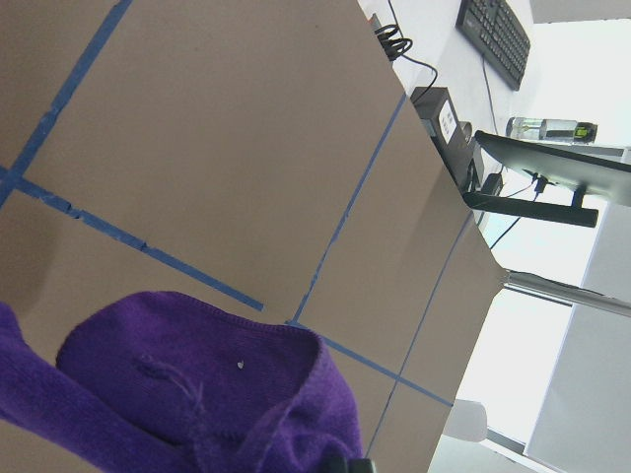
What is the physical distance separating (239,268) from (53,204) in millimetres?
220

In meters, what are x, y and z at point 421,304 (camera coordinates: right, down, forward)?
(0.220, 0.135, 0.957)

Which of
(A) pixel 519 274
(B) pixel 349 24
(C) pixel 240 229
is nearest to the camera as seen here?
(C) pixel 240 229

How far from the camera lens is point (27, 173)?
1.162 feet

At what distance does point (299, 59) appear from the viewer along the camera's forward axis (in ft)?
1.786

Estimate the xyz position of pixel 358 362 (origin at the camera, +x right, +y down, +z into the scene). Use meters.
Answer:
(0.075, 0.217, 0.809)

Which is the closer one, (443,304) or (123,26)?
(123,26)

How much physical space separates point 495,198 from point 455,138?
0.691 feet

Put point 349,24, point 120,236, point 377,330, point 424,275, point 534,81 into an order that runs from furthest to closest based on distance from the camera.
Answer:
point 534,81, point 424,275, point 377,330, point 349,24, point 120,236

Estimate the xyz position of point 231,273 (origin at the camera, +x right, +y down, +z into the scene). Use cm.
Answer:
(-9.9, 4.0, 53.8)

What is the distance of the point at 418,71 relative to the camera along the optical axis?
0.919 m

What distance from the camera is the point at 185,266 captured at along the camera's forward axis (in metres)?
0.487

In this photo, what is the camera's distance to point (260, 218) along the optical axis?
1.818 feet

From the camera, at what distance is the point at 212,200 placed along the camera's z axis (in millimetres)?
494

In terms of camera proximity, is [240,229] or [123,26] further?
[240,229]

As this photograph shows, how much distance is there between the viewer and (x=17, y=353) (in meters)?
0.253

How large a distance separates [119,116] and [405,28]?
63.9cm

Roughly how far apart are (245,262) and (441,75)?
0.690 meters

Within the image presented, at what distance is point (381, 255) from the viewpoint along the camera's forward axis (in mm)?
787

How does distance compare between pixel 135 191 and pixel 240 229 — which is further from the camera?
pixel 240 229

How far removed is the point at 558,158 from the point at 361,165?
38.5cm

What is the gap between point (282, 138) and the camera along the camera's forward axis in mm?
552

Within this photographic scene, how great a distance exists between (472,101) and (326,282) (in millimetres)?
725
